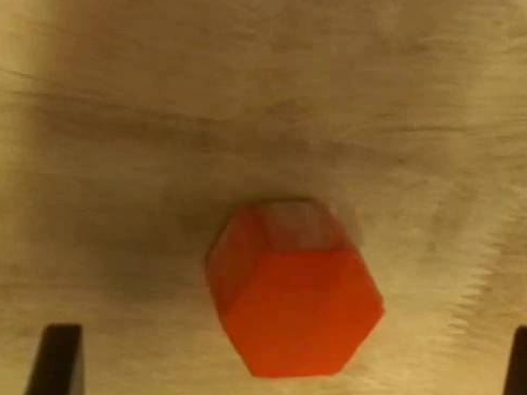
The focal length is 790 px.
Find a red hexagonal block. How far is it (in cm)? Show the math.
Pixel: (289, 280)
Opposite edges: (246, 206), (335, 372)
Apparent size = sqrt((335 - 246)**2 + (372 - 206)**2) = 188 px
Physical size ~ 4.5 cm
Distance = focal length * physical size / apparent size = 790 * 4.5 / 188 = 18.9 cm
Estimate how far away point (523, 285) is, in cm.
21.8
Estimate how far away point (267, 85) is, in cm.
18.4
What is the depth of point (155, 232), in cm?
19.9
